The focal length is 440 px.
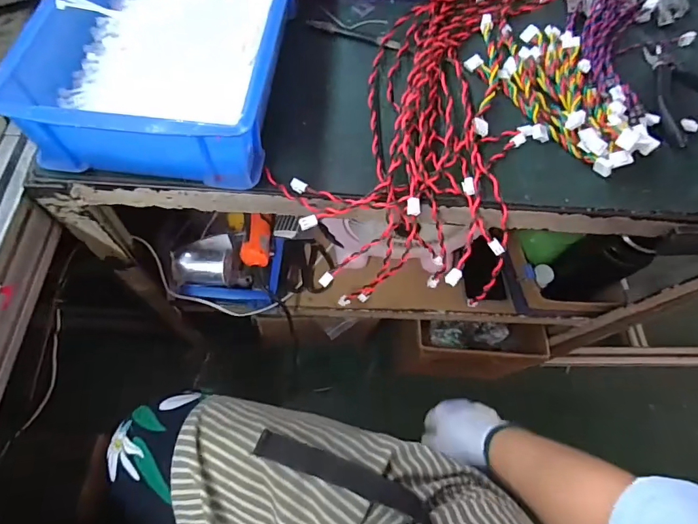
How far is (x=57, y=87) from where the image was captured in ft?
1.227

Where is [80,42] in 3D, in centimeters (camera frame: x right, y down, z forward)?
(-25.9, -21.2, 39.8)

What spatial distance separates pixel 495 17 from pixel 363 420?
950 millimetres

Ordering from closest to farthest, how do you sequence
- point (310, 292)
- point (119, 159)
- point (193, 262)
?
1. point (119, 159)
2. point (193, 262)
3. point (310, 292)

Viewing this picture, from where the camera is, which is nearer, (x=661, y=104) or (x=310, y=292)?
(x=661, y=104)

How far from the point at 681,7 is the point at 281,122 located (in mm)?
532

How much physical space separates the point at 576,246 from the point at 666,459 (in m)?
0.760

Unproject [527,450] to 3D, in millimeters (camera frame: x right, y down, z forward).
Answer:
(164, 171, 437)

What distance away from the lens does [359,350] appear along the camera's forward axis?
1154 millimetres

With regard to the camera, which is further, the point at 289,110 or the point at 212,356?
the point at 212,356

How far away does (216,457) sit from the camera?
1.453 ft

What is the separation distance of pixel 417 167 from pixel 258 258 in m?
0.350

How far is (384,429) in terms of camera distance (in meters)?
1.152

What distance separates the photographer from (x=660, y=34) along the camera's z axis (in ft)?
1.810

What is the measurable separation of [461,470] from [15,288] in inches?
17.98

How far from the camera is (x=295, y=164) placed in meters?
0.417

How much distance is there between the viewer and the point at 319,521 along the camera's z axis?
421 millimetres

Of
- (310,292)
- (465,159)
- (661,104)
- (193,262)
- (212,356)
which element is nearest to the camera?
(465,159)

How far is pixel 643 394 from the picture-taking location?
1.179 meters

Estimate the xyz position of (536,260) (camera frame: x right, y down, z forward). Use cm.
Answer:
(31.6, -0.7, 77.3)

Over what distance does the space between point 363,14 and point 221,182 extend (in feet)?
0.984

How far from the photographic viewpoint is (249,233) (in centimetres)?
68.9

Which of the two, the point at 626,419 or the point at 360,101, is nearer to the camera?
the point at 360,101
